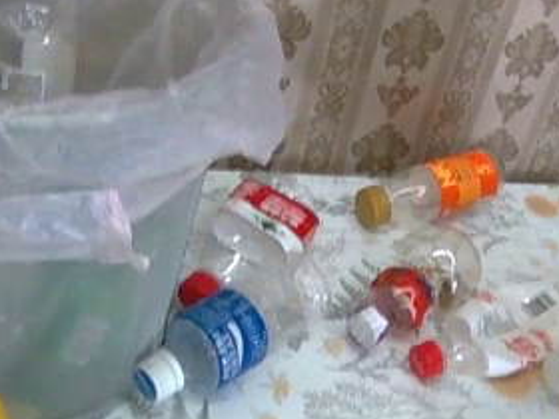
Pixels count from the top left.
Question: Point [344, 326] is how far from the camera?
a. 68 centimeters
b. 34 centimeters
Answer: a.

Question: Which is further off, point [4, 150] or point [498, 306]?
a. point [498, 306]
b. point [4, 150]
Answer: a.

Question: Work out whether point [180, 104] or point [448, 140] is the more distant one.
a. point [180, 104]
b. point [448, 140]
Answer: b.

Question: Please give distance of point [4, 150] from point [348, 154].
a. 82 centimeters
b. 53 centimeters
Answer: b.

Question: Where along the depth axis is point [348, 154], counting from the camera?
a. 164 centimeters
b. 315 centimeters
c. 85 centimeters
Answer: c.

Question: Length of the straight line joining point [498, 306] and point [146, 252]?
a. 62 centimeters
b. 35 centimeters
c. 108 centimeters
d. 20 centimeters
Answer: b.

Question: Camera-to-point [146, 252] range?
a. 48 centimeters
b. 101 centimeters
c. 69 centimeters
Answer: a.

Question: how far away is point [180, 104] from point [448, 140]
a. 35 centimeters
b. 53 centimeters
Answer: b.

